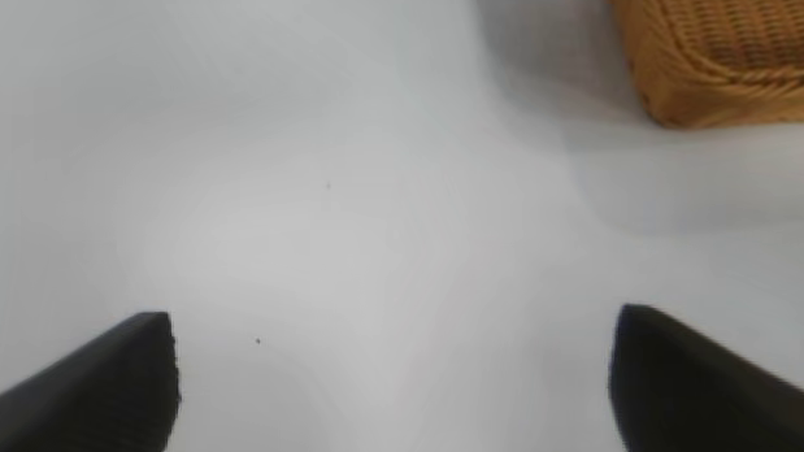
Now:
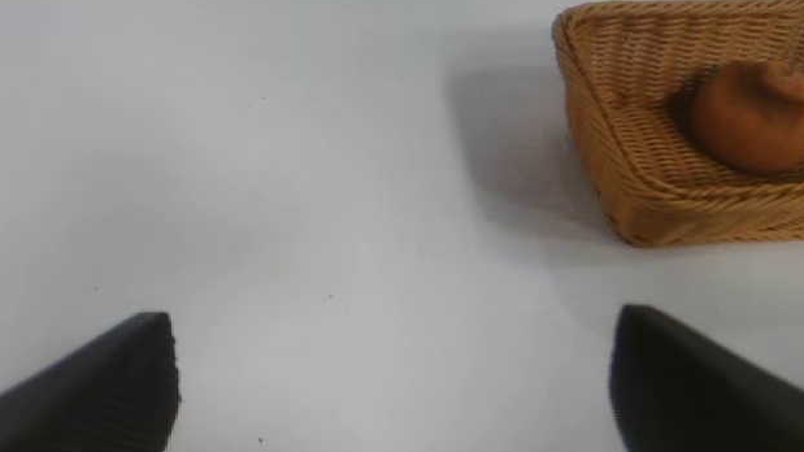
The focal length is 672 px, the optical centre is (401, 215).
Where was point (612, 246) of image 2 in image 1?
[640, 125]
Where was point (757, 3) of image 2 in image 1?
out of view
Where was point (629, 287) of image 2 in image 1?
[655, 173]
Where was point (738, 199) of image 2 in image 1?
[796, 84]
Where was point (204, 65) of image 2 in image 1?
out of view
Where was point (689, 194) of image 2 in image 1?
[741, 77]
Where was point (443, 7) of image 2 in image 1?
out of view
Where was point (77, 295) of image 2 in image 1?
[49, 176]
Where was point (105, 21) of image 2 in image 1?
out of view
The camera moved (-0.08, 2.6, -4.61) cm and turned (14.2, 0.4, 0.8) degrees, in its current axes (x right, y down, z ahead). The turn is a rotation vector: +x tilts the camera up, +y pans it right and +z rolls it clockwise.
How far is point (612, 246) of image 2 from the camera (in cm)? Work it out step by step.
Same point in image 1: (640, 125)
Lens distortion: small
Without the rotation = (640, 125) rotated by (-14.2, -0.4, -0.8) degrees = (634, 289)
Shift in y = 289 - 246 = 43 px
Pixels from centre = 289 - 215 = 74 px
Depth = (focal length · move down - pixels from centre · move ahead) / shift = (672 · 2.6 - 74 · (-4.61)) / 43 = (1747.2 - (-341.14)) / 43 = 2088.34 / 43 = 48.6 cm
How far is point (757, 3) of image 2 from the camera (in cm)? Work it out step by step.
Same point in image 1: out of view, so can't triangulate
Estimated depth ≈ 51.0 cm
